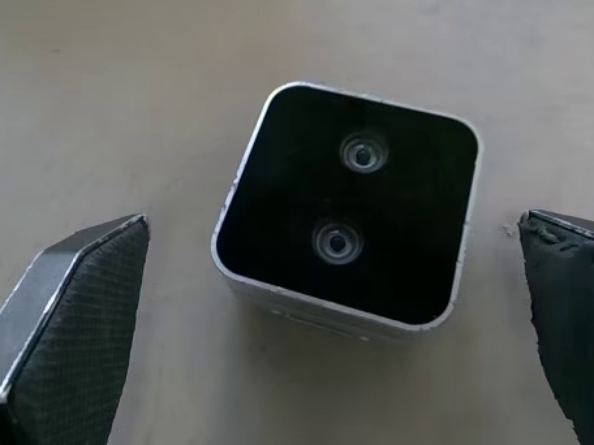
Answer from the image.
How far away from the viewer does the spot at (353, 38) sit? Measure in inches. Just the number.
5.3
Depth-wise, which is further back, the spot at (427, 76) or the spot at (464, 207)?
spot at (427, 76)
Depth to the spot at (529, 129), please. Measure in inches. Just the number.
4.8
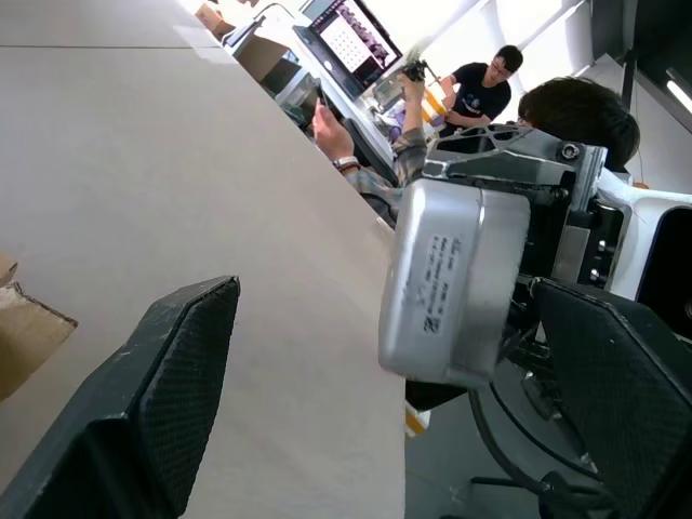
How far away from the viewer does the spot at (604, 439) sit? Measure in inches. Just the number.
2.8
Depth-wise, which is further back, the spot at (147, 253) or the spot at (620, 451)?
spot at (147, 253)
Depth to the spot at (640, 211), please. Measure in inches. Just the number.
4.9
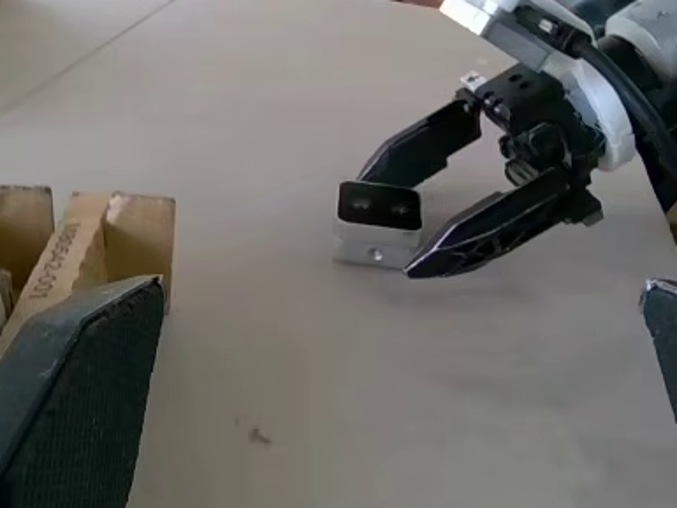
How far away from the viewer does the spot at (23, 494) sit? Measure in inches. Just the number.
2.4
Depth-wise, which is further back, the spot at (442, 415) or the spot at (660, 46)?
spot at (660, 46)
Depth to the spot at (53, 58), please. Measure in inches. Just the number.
19.0
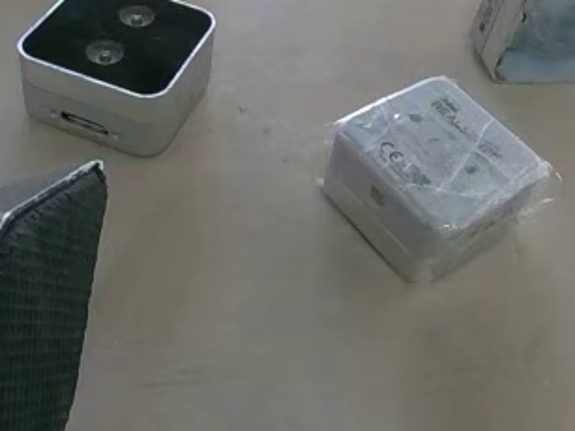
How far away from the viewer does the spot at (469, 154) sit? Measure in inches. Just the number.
7.4
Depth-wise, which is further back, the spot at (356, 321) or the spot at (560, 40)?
spot at (560, 40)
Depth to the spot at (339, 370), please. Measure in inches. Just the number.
6.5
